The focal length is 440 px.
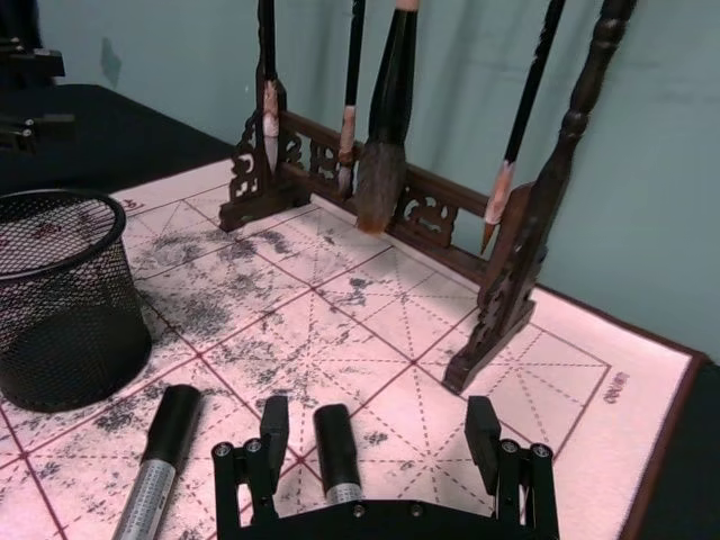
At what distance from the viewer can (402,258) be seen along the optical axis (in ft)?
1.296

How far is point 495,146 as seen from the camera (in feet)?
1.219

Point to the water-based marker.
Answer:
[335, 444]

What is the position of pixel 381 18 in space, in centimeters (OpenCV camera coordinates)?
(1.9, -22.3, 38.6)

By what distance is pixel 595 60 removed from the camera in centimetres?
19.7

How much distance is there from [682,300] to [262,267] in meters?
0.320

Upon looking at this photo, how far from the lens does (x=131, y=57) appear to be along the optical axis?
66.1cm

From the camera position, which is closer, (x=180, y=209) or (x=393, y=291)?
(x=393, y=291)

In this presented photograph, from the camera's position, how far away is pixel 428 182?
11.39 inches

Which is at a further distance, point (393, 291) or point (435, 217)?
point (393, 291)

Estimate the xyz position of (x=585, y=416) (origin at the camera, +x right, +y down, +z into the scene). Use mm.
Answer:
(139, 90, 271)

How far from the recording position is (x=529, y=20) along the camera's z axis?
12.64 inches

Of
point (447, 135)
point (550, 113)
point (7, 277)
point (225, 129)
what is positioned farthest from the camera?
point (225, 129)

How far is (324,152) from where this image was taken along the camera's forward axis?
359mm

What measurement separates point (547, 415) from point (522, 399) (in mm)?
17

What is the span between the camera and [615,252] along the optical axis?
1.096 ft

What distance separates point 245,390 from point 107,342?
0.082 metres

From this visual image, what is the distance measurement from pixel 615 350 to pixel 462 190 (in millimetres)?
168
